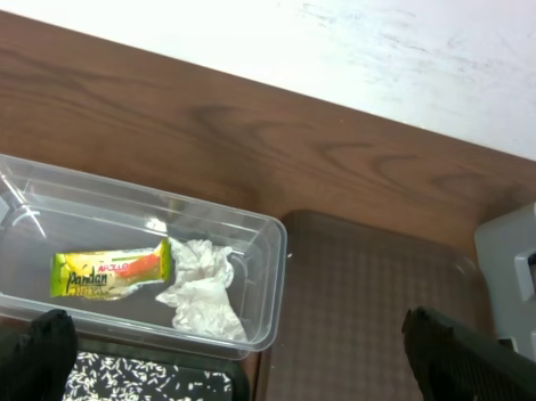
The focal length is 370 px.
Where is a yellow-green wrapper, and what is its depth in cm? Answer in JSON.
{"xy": [111, 273], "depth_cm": 41.7}
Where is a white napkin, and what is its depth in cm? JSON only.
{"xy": [202, 289], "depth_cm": 40.1}
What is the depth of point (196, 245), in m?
0.435
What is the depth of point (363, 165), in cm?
58.3
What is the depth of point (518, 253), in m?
0.480
